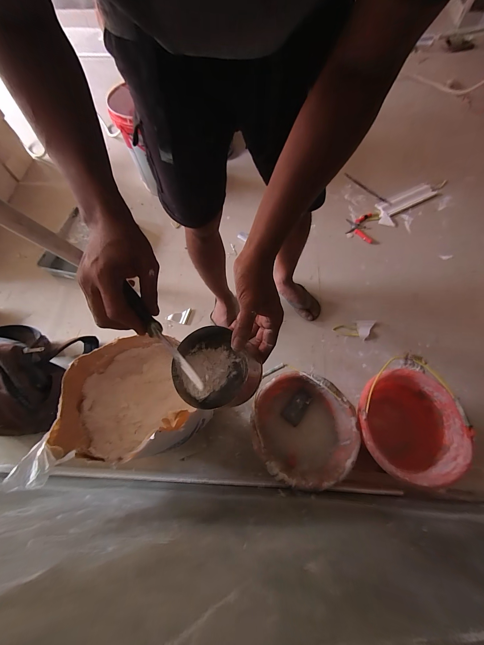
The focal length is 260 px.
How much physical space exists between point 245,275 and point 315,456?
2.120 feet

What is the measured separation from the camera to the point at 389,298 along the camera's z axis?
3.613 feet

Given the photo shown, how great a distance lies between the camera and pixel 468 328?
1.066m

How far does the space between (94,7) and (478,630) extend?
5.388 feet

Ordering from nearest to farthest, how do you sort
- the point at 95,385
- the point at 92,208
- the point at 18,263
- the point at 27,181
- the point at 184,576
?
the point at 184,576 < the point at 92,208 < the point at 95,385 < the point at 18,263 < the point at 27,181

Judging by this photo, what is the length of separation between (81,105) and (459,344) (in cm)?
136.1

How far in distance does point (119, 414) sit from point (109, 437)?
45 millimetres

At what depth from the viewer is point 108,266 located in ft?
0.908

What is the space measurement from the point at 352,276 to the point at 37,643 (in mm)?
1211

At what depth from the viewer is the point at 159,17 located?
205 millimetres

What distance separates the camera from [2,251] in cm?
124.8

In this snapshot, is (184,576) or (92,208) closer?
(184,576)

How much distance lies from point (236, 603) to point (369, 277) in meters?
1.136

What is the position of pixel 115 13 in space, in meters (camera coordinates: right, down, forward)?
(-0.165, -0.406, 0.337)

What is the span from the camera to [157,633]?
16.9cm

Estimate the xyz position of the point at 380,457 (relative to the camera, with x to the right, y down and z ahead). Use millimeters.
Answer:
(360, 349, 666)

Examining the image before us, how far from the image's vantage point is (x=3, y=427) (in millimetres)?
722

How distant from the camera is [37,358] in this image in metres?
0.742

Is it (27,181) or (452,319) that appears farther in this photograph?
(27,181)

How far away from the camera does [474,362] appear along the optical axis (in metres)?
0.995

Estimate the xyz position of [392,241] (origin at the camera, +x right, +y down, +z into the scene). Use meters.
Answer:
(0.718, -0.389, 1.225)

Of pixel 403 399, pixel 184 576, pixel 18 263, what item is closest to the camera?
pixel 184 576

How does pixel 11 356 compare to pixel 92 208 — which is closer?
pixel 92 208
